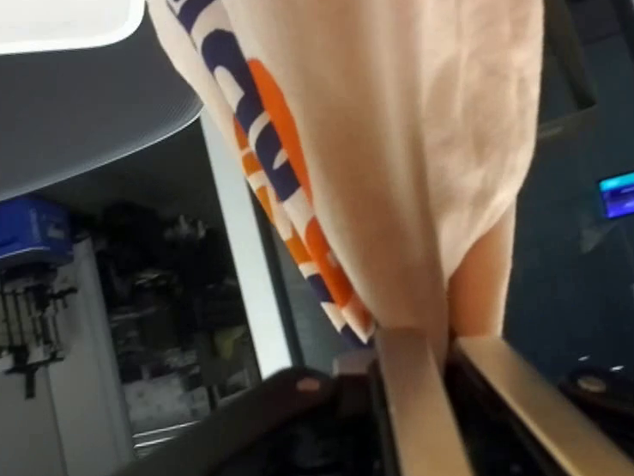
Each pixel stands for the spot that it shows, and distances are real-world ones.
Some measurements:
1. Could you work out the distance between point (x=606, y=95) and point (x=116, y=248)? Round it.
Roughly 3.9 m
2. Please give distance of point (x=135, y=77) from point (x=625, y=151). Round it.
Roughly 2.9 m
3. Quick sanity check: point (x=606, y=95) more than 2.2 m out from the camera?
Yes
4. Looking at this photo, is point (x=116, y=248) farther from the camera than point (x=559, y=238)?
Yes
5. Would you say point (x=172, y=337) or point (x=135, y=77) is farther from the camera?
Point (x=172, y=337)
